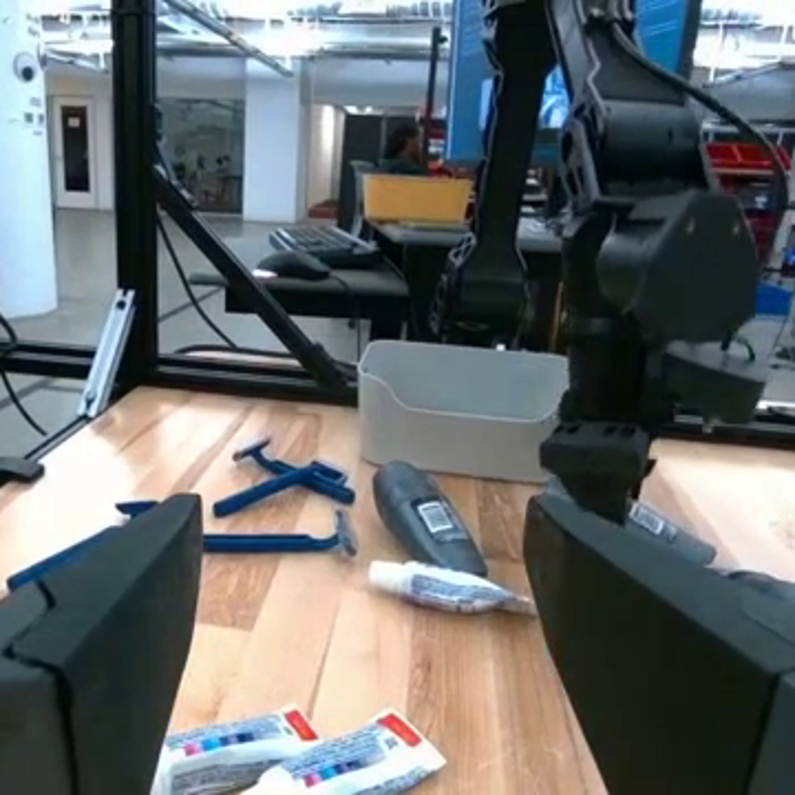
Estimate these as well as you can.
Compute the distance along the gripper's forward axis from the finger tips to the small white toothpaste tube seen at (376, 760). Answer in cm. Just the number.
13.0
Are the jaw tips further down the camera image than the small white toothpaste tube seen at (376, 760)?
No.
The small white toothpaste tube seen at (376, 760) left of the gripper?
No.
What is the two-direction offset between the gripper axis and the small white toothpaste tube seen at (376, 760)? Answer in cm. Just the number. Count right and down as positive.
(2.2, 18.9)
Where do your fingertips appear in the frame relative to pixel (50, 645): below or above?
Above.
